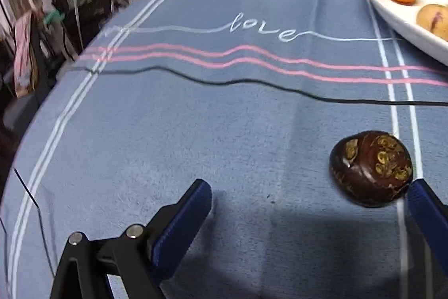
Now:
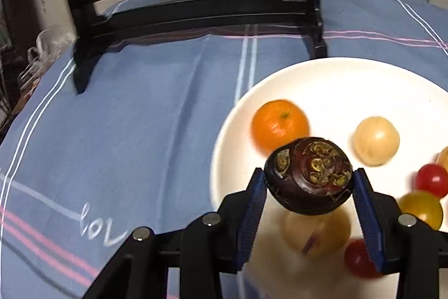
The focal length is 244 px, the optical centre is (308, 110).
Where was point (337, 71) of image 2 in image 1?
out of view
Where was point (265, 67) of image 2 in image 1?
out of view
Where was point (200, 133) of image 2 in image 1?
out of view
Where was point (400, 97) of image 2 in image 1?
out of view
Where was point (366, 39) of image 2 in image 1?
out of view
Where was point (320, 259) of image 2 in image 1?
hidden
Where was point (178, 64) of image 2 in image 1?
out of view
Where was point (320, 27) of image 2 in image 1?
out of view
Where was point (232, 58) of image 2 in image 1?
out of view
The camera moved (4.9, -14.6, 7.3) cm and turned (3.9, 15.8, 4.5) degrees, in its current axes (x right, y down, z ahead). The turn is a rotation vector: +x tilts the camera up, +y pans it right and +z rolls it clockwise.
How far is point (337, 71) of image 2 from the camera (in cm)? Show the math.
Same point in image 1: out of view, so can't triangulate
Depth ≈ 25.1 cm
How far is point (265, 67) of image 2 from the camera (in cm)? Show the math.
Same point in image 1: out of view, so can't triangulate
Depth ≈ 28.9 cm
